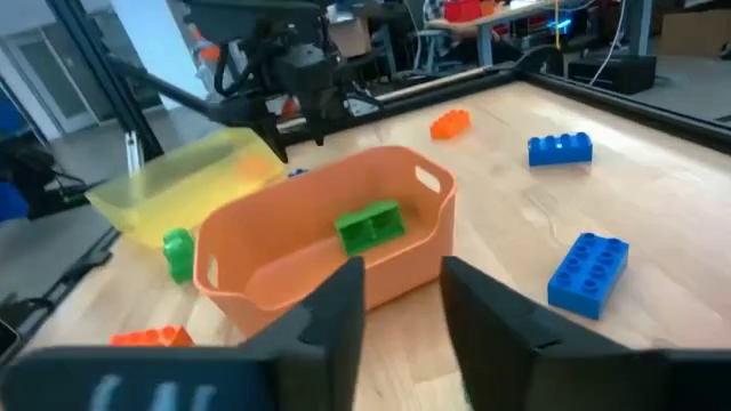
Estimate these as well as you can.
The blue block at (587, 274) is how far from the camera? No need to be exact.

25 cm

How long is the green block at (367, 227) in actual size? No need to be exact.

6 cm

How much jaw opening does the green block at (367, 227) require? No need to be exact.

4 cm

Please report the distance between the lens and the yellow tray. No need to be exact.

46 cm

